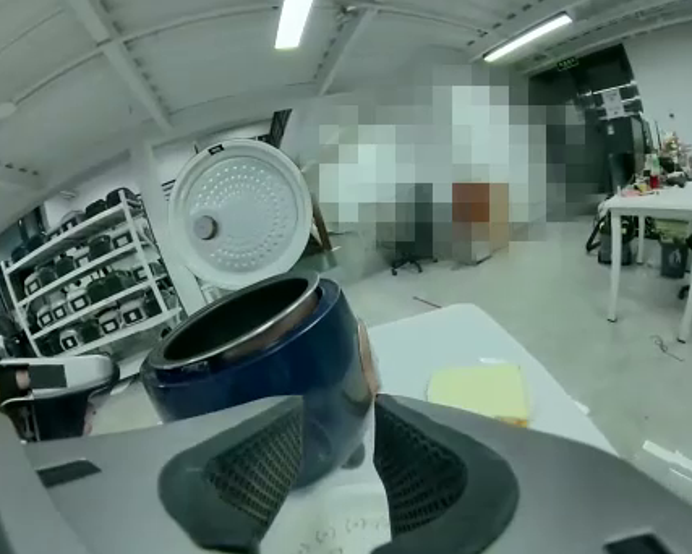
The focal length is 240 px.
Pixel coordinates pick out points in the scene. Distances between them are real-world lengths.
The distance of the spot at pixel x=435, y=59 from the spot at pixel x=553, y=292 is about 3.01 metres.
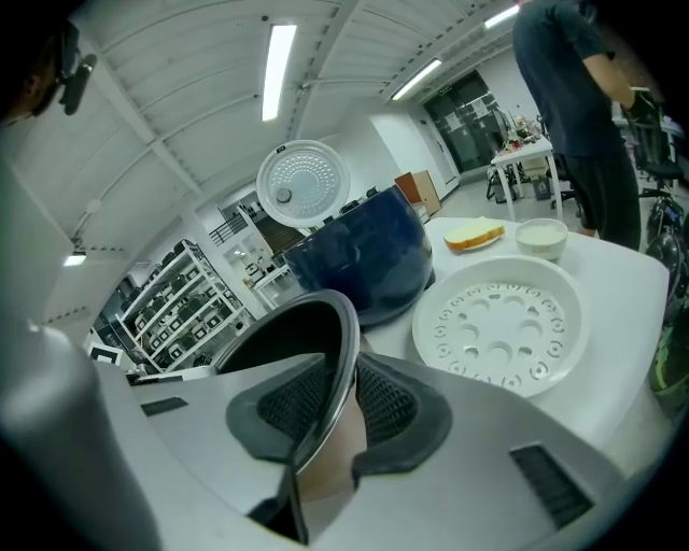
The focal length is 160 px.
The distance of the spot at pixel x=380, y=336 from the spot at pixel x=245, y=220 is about 5.64 metres.
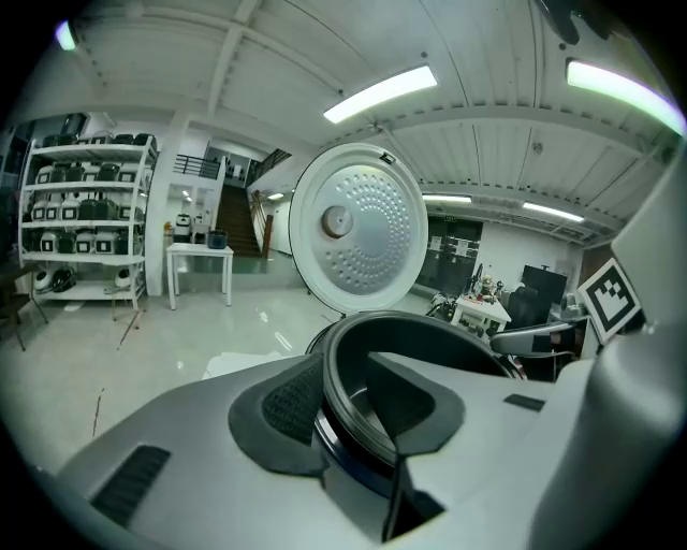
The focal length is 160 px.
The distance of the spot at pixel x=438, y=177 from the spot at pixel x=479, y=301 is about 2.59 metres.
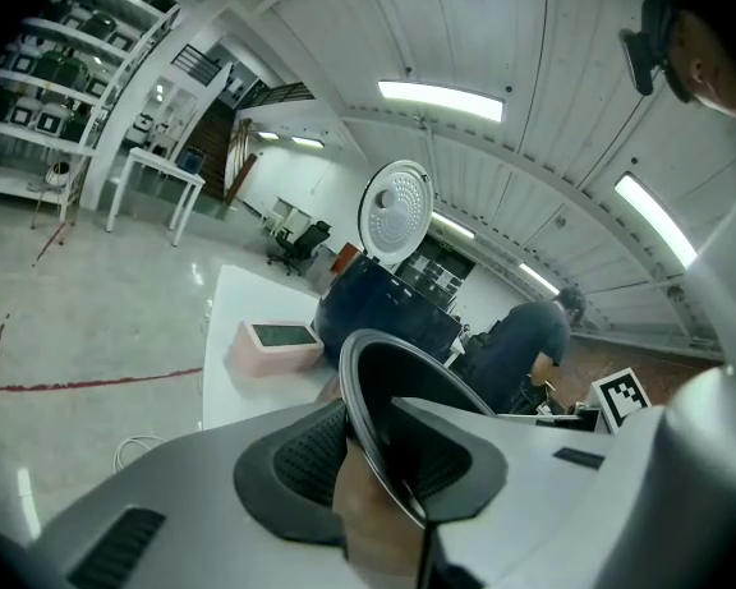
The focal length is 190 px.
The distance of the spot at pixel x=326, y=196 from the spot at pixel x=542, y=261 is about 4.46 metres.
